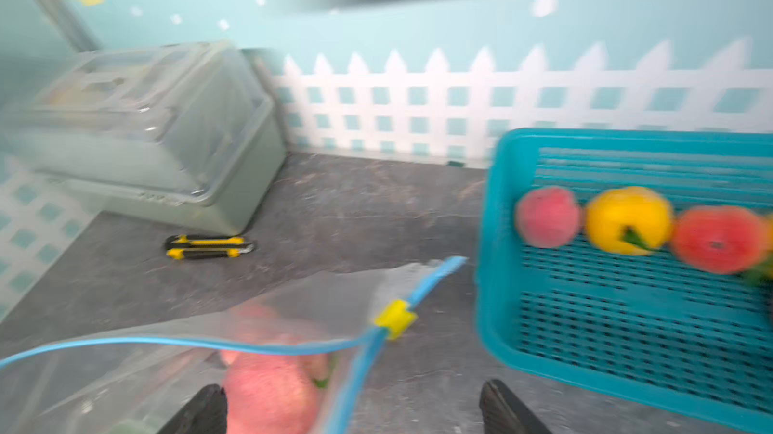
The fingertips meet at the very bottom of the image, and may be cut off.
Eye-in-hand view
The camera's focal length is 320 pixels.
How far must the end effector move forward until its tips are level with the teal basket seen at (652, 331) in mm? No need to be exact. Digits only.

192

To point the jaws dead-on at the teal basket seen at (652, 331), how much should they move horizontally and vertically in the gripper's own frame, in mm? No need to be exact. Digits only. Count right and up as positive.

[307, -150]

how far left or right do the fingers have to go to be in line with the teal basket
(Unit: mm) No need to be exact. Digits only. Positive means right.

307

